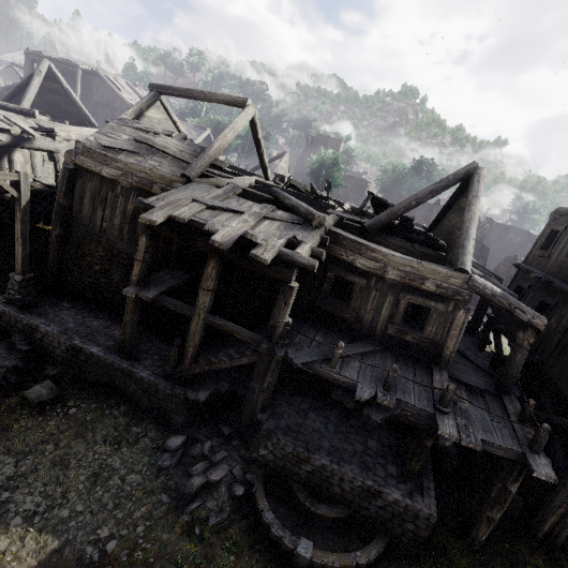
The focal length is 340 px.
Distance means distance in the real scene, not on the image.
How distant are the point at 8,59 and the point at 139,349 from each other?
6441 centimetres

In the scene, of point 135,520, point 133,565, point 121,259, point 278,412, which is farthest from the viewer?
point 121,259

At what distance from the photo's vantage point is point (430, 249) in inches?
498

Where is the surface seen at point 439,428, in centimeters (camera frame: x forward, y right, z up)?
(826, 380, -353)

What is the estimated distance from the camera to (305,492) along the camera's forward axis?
9.29 meters

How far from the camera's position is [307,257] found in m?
8.76

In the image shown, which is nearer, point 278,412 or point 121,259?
point 278,412

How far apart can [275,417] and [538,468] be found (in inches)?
264

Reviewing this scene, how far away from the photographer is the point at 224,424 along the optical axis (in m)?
10.9

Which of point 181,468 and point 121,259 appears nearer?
point 181,468

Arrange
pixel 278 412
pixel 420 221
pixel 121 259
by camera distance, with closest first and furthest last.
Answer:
pixel 278 412, pixel 121 259, pixel 420 221

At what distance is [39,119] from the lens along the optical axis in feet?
61.4

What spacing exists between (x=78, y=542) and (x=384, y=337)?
9.68m

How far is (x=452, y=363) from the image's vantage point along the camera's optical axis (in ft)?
38.2

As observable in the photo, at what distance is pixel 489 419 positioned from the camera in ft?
30.7

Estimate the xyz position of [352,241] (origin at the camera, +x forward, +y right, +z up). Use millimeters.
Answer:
(10620, 2094, 1278)

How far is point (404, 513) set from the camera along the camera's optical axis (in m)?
8.65

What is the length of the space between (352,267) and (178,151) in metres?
7.60

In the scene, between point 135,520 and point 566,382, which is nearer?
point 135,520

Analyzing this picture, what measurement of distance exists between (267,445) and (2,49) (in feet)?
365

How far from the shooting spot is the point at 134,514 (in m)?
8.45

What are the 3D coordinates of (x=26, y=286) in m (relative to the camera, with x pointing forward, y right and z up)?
(12.29, -9.30, -0.12)

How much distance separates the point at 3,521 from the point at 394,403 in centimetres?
976
